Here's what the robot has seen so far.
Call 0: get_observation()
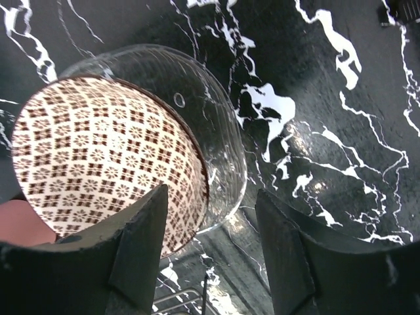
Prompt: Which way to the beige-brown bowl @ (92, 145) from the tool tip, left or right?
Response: left

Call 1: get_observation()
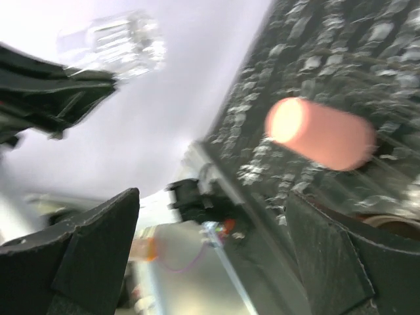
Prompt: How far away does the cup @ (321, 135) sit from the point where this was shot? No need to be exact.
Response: 313 mm

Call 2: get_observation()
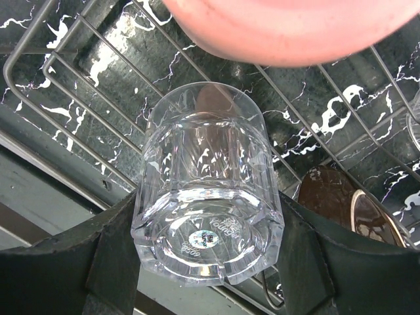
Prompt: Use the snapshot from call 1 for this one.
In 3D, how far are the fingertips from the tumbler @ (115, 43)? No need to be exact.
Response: 214 mm

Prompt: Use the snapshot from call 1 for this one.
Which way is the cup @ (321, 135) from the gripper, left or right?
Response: right

